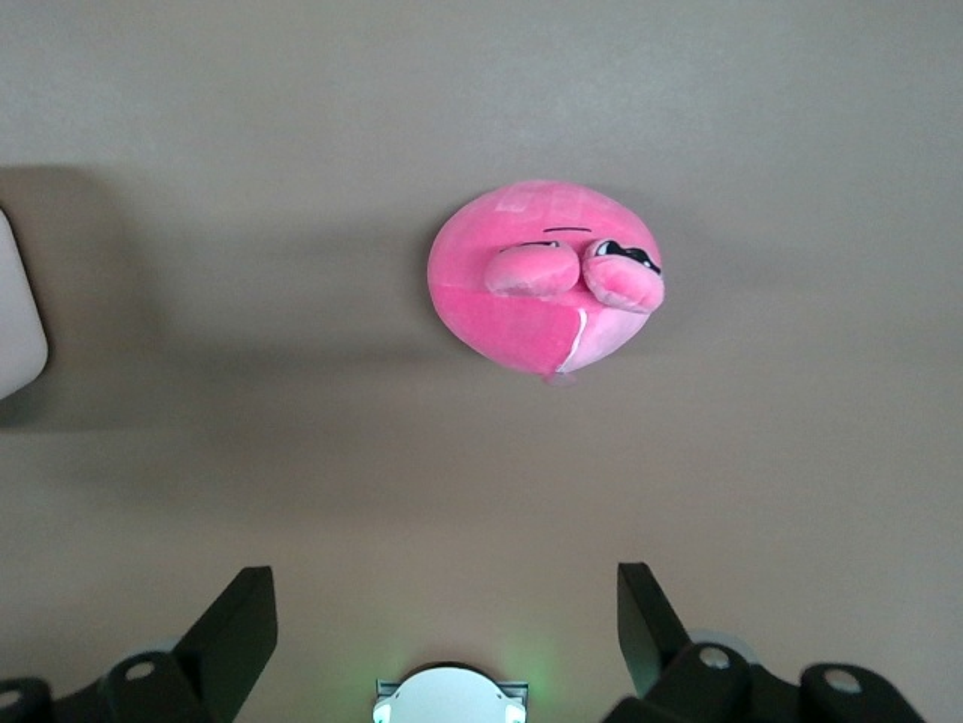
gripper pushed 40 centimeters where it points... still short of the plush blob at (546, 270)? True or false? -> False.
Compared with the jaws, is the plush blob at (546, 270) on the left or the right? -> Easy: right.
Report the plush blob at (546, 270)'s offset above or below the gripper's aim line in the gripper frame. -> It's 9.3 centimeters up.
